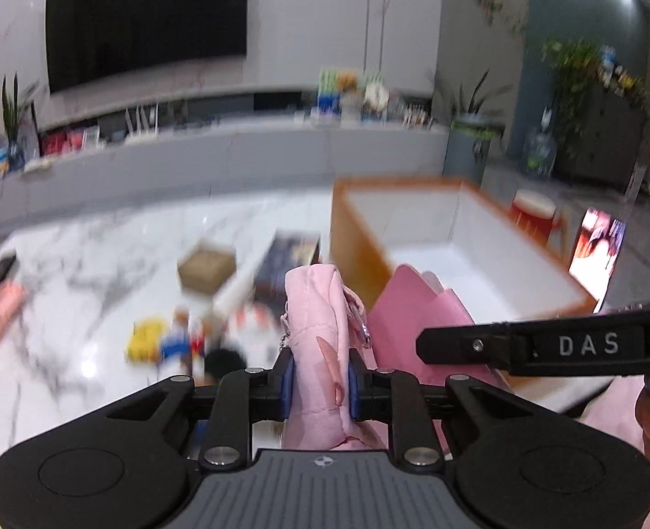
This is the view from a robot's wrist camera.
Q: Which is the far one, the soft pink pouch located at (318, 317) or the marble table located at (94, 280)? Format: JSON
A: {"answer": "marble table"}
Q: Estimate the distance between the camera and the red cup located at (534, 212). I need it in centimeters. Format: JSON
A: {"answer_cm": 48.8}
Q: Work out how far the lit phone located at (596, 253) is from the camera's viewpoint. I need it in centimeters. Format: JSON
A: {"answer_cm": 33.4}
